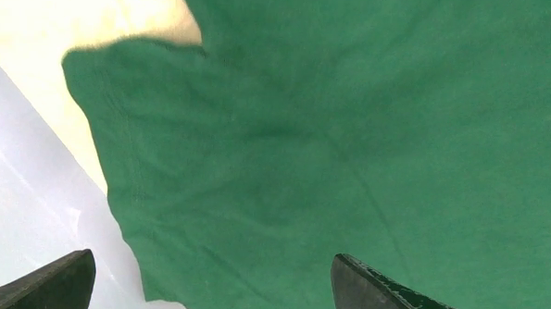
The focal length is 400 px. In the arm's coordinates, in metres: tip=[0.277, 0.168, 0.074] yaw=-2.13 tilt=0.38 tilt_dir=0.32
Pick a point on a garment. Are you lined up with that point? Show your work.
Garment: at (381, 124)
Where the gripper would land: (253, 177)
Error right in the image ≈ 0.053 m
Error up in the image ≈ 0.036 m
Image right, in the arm's axes = (cos(yaw), sin(yaw)) = (cos(-2.13), sin(-2.13)) = (-0.531, -0.848)
Image up, in the arm's axes = (-sin(yaw), cos(yaw)) = (0.848, -0.531)
Move = error right × image right + error up × image up = 0.053 × (-0.531, -0.848) + 0.036 × (0.848, -0.531) = (0.002, -0.064) m
Goal = tip + move = (0.277, 0.168) + (0.002, -0.064) = (0.279, 0.104) m
Length of the move = √(0.002² + (-0.064)²) = 0.064 m
Lined up (within 0.02 m)? 0.064 ≥ 0.02, so no
